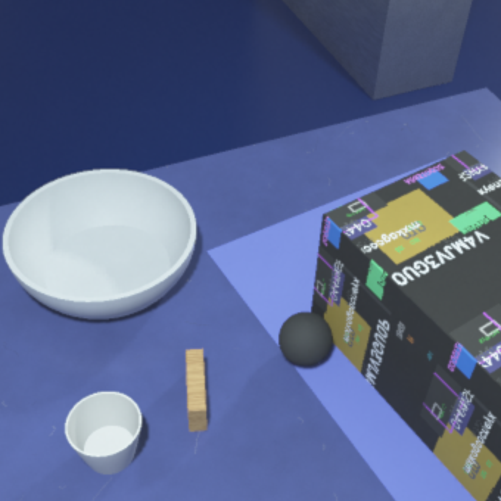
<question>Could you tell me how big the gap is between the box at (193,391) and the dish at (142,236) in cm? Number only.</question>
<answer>5.1</answer>
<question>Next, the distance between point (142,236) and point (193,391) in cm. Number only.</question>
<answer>18.1</answer>
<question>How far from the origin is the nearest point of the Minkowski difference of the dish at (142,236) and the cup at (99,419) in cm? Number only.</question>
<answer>7.2</answer>
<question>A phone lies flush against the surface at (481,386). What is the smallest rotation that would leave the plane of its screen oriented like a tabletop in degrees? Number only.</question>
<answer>90</answer>
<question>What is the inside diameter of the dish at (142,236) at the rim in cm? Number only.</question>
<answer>13.7</answer>
